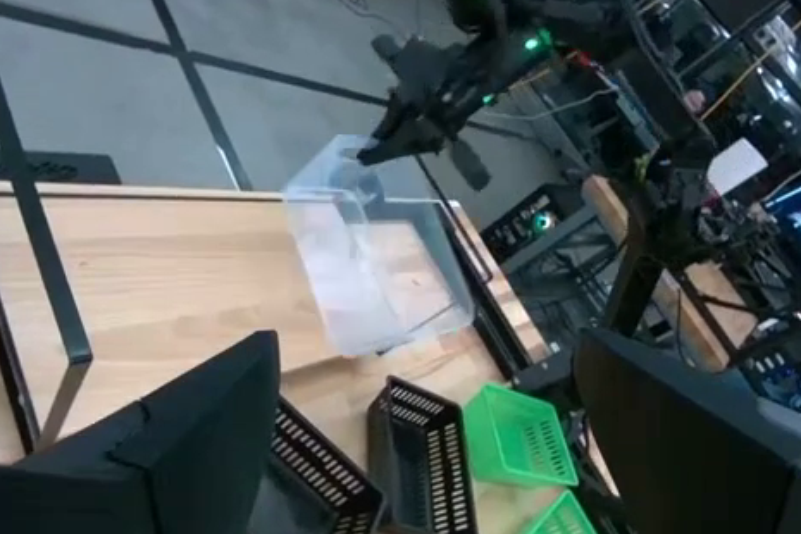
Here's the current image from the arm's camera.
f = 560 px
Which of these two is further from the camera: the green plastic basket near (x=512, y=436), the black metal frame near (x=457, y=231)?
black metal frame
